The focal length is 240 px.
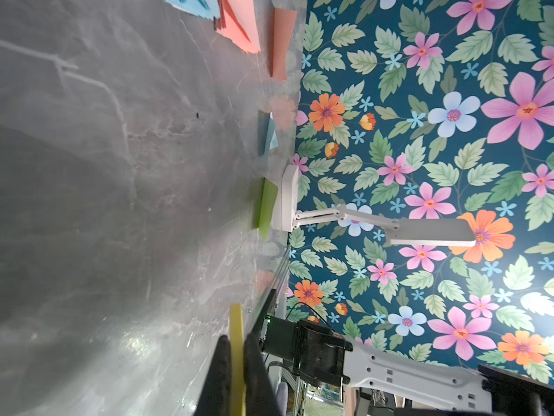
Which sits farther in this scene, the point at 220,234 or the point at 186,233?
the point at 220,234

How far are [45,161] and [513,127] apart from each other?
0.788 metres

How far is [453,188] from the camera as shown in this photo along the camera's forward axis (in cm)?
65.0

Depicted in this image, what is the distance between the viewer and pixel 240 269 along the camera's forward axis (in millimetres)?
326

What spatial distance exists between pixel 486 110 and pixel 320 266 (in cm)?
51.6

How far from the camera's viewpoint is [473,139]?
2.024ft

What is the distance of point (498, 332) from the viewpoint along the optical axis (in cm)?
70.6

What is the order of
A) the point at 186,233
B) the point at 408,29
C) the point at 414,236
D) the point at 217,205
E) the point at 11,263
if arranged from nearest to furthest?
the point at 11,263
the point at 186,233
the point at 217,205
the point at 414,236
the point at 408,29

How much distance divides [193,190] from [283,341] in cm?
35.5

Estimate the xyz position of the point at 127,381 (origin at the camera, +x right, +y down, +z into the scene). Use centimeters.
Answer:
(-9.3, 10.1, 13.8)

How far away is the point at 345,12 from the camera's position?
0.598m

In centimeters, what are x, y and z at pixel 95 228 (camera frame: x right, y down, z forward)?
(-8.8, 0.9, 10.6)

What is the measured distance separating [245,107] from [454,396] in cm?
46.9

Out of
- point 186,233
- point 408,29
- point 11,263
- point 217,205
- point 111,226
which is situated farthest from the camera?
point 408,29

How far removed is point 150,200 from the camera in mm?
141

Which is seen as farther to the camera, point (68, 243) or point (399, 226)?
point (399, 226)

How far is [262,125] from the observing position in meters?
0.347

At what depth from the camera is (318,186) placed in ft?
2.348

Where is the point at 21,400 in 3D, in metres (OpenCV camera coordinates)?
(-0.101, 0.072, 0.082)

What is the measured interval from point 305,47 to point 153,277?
65.5 centimetres

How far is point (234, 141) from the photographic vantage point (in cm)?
25.7

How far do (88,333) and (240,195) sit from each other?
7.93 inches
